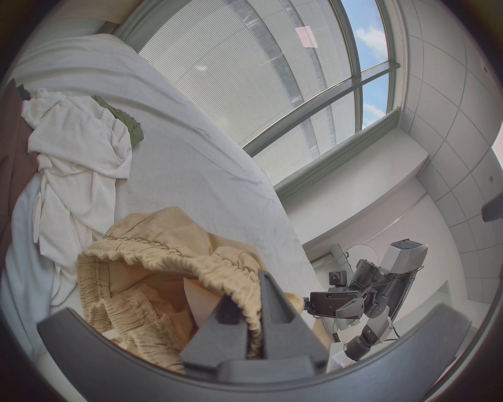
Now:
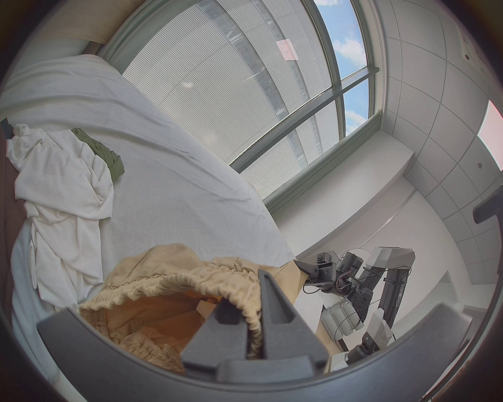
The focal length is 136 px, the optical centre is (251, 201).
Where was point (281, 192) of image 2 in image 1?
[292, 180]
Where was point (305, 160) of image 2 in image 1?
[317, 151]
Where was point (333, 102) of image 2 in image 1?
[351, 93]
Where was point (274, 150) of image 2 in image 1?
[289, 136]
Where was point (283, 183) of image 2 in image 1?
[294, 171]
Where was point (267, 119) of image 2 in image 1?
[283, 104]
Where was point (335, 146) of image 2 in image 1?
[350, 139]
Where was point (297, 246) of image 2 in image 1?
[303, 236]
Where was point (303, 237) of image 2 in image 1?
[310, 227]
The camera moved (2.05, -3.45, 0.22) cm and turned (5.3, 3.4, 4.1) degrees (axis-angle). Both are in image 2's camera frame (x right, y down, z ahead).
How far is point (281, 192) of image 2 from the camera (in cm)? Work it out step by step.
In image 1: (292, 180)
Lens distortion: small
Corrected for the turn = (292, 180) rotated by (-5.3, -3.4, -4.1) degrees = (282, 190)
Disparity in y = 190 - 192 = -2 px, too small to triangulate
Depth by eye ≈ 186.2 cm
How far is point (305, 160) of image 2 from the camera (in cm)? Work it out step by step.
In image 1: (317, 151)
Lens distortion: too large to triangulate
Depth by eye ≈ 178.4 cm
